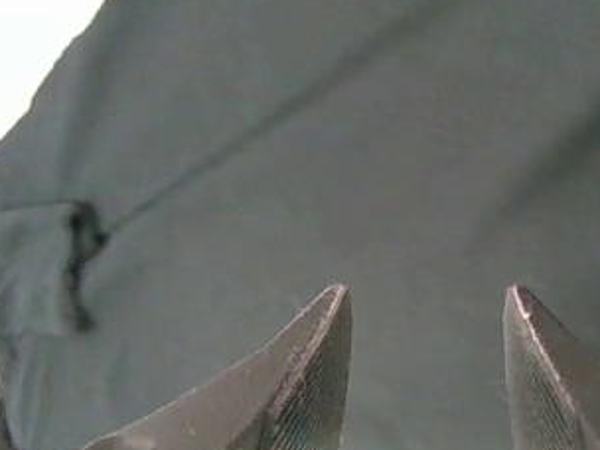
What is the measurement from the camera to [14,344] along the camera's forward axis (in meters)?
0.60

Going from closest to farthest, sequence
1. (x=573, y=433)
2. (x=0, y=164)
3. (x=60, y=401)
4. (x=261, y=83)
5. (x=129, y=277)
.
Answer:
(x=573, y=433) → (x=261, y=83) → (x=129, y=277) → (x=60, y=401) → (x=0, y=164)

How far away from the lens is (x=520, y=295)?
0.14m

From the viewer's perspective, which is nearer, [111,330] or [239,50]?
[239,50]

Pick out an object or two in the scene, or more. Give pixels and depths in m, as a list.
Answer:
- black cloth [531, 77]: 0.189 m

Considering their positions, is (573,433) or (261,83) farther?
(261,83)

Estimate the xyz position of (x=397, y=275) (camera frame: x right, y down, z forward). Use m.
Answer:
(0.031, 0.016, 0.245)

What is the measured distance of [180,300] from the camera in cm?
38.1

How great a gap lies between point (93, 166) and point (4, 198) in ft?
0.55

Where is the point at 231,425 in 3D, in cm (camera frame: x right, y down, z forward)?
(-0.7, 2.1, 8.6)

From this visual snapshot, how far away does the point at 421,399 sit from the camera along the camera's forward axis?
24.3cm

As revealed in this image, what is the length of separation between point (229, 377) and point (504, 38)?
0.13 meters

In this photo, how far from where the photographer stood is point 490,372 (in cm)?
21.5

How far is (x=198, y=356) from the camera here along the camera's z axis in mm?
372

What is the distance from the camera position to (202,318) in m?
0.37

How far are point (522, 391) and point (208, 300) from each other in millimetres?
249

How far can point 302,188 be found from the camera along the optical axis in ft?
0.93

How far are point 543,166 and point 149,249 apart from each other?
0.26 m
